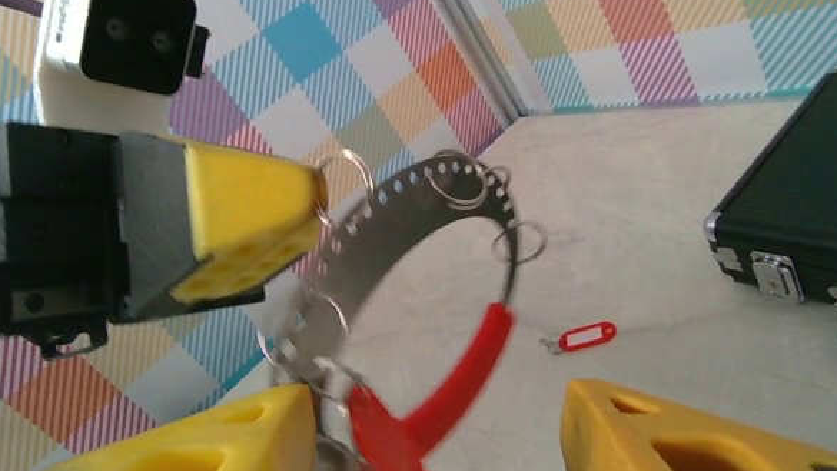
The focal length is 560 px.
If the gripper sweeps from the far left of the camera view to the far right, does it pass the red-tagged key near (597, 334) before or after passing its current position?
after
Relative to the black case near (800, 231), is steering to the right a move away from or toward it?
toward
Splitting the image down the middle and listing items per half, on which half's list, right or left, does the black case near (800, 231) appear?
right
